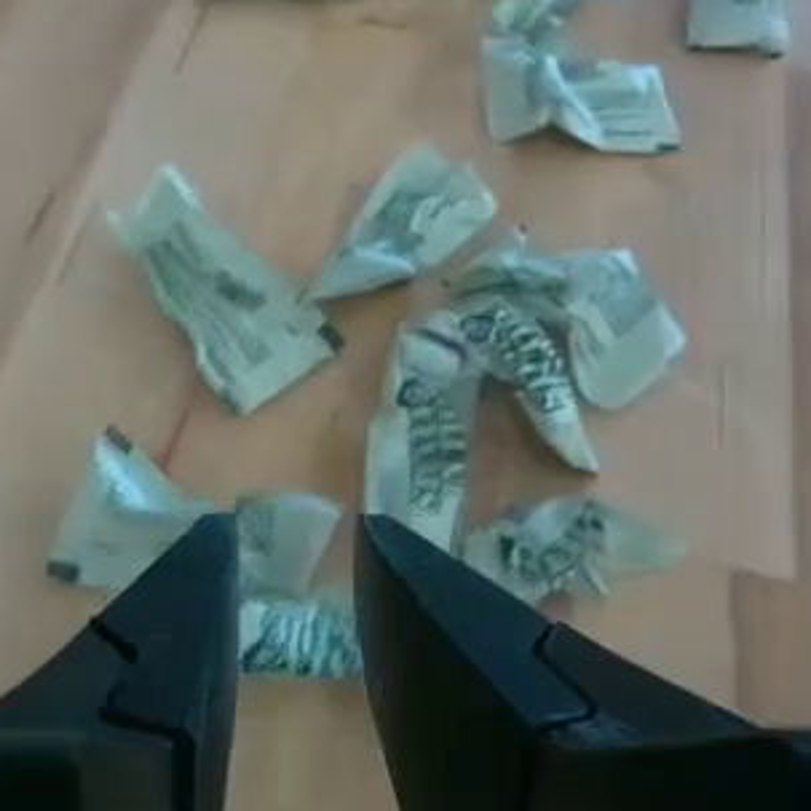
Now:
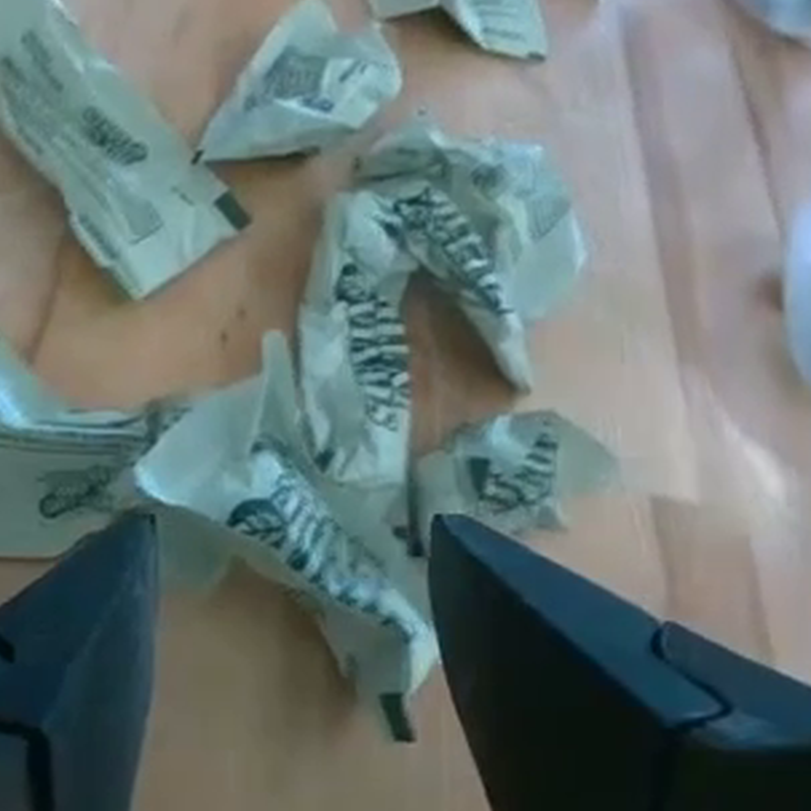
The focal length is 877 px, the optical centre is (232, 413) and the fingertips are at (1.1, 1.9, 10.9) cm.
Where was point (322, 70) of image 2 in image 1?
[413, 212]
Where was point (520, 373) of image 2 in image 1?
[579, 460]
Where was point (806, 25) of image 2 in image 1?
out of view
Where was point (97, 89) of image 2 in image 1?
[222, 258]
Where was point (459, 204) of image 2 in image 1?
[525, 315]
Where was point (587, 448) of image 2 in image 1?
[637, 527]
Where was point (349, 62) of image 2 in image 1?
[439, 201]
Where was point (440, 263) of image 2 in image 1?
[504, 368]
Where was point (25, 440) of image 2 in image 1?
[149, 517]
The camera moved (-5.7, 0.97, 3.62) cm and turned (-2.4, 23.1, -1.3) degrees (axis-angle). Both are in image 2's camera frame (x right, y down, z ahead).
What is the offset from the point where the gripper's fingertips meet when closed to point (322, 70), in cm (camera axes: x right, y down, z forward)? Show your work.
Same point in image 1: (413, 212)
Lens distortion: small
Corrected for the turn = (413, 212) rotated by (2.4, -23.1, 1.3) degrees = (60, 173)
Parallax in x = 60 - 322 = -262 px
Pixels from centre = 60 - 232 = -172 px
Depth = (focal length × move right - pixels from centre × move ahead) / parallax = (877 × (-5.7) - (-172) × 3.62) / (-262) = (-4998.9 - (-622.64)) / (-262) = -4376.26 / (-262) = 16.7 cm
Right of the camera = (x - centre x) × depth / focal length = (322 - 232) × 16.7 / 877 = 1.7 cm
Down from the camera = (y - centre y) × depth / focal length = (70 - 413) × 16.7 / 877 = -6.5 cm
Offset = (right, down, depth) - fingertips = (1.7, -6.5, 16.7) - (1.1, 1.9, 10.9) = (0.6, -8.4, 5.8) cm
Is that point where the fingertips would close? no
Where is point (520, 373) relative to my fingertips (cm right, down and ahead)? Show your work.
Same point in image 1: (579, 460)
Lens distortion: small
Corrected for the turn = (579, 460) rotated by (2.4, -23.1, 1.3) degrees = (208, 424)
Parallax in x = 208 - 520 = -312 px
Pixels from centre = 208 - 232 = -24 px
Depth = (focal length × move right - pixels from centre × move ahead) / parallax = (877 × (-5.7) - (-24) × 3.62) / (-312) = (-4998.9 - (-86.88)) / (-312) = -4912.02 / (-312) = 15.7 cm
Right of the camera = (x - centre x) × depth / focal length = (520 - 232) × 15.7 / 877 = 5.2 cm
Down from the camera = (y - centre y) × depth / focal length = (373 - 413) × 15.7 / 877 = -0.7 cm
Offset = (right, down, depth) - fingertips = (5.2, -0.7, 15.7) - (1.1, 1.9, 10.9) = (4.1, -2.6, 4.8) cm
Is that point where the fingertips would close? no
